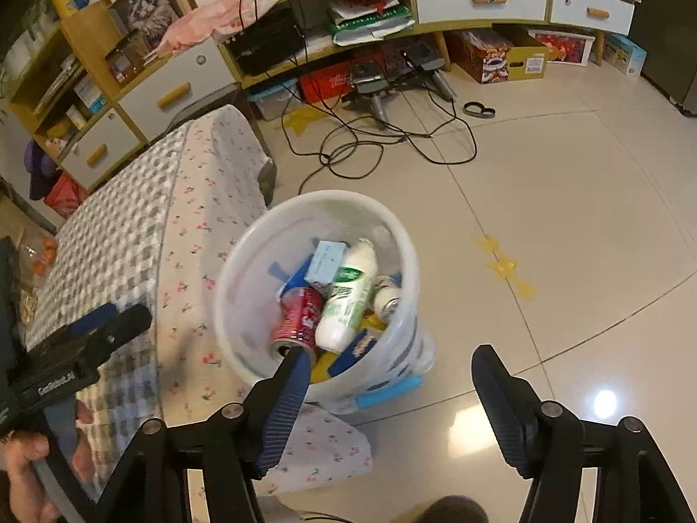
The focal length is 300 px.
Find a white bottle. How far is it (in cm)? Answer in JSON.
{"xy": [342, 315], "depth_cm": 27.5}
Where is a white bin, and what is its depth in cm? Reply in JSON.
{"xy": [285, 235], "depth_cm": 30.0}
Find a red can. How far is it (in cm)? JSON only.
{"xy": [301, 304], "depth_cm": 29.9}
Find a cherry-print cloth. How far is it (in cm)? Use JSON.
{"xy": [217, 200], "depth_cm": 32.4}
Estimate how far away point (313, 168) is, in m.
0.723
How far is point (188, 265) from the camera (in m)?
0.260
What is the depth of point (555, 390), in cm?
43.6
